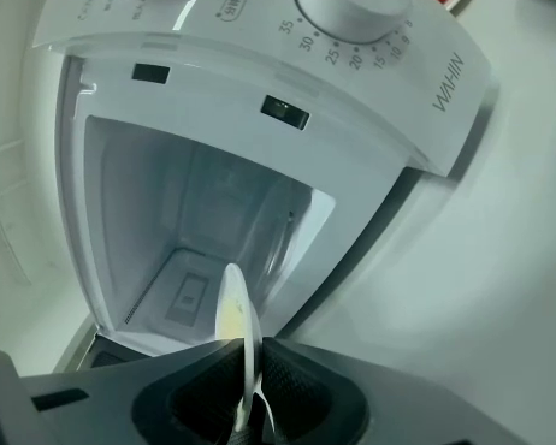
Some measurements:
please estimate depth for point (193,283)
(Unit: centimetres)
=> 35.9 cm
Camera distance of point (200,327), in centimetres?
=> 26.9 cm
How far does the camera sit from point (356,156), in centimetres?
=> 10.3 cm
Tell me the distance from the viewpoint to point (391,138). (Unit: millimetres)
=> 96 mm
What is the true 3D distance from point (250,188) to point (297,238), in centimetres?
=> 23.5 cm
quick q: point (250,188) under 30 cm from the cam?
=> No
